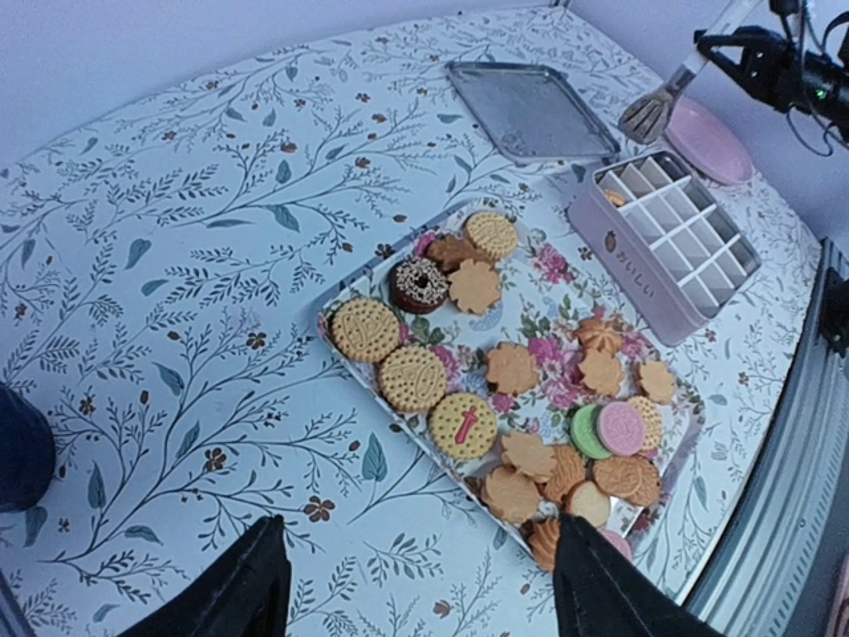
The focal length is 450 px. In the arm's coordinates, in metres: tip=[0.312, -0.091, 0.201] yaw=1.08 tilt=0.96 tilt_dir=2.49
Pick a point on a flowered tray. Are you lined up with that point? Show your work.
Flowered tray: pixel (540, 308)
Going straight down, the gripper lands at: (355, 536)
Error right in the picture ≈ 0.146 m
Error up in the picture ≈ 0.182 m
Picture right, in the arm's axes = (cos(yaw), sin(yaw)) = (cos(1.08), sin(1.08)) = (0.471, 0.882)
Picture up, in the arm's axes = (-sin(yaw), cos(yaw)) = (-0.882, 0.471)
Move = error right * picture right + error up * picture up = 0.146 * (0.471, 0.882) + 0.182 * (-0.882, 0.471) = (-0.092, 0.214) m
Target = tip + move = (0.312, -0.091) + (-0.092, 0.214) = (0.220, 0.123) m
Length of the move = sqrt((-0.092)^2 + 0.214^2) = 0.233 m
Lined up (within 0.02 m)? 0.233 >= 0.02, so no
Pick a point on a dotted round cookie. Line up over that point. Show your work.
Dotted round cookie: pixel (414, 381)
Going straight down, the gripper lands at: (355, 536)
Error right in the picture ≈ 0.035 m
Error up in the picture ≈ 0.106 m
Picture right, in the arm's axes = (cos(yaw), sin(yaw)) = (cos(1.08), sin(1.08)) = (0.471, 0.882)
Picture up, in the arm's axes = (-sin(yaw), cos(yaw)) = (-0.882, 0.471)
Move = error right * picture right + error up * picture up = 0.035 * (0.471, 0.882) + 0.106 * (-0.882, 0.471) = (-0.077, 0.081) m
Target = tip + move = (0.312, -0.091) + (-0.077, 0.081) = (0.235, -0.010) m
Length of the move = sqrt((-0.077)^2 + 0.081^2) = 0.112 m
Lined up before moving (within 0.02 m)? 0.112 >= 0.02, so no
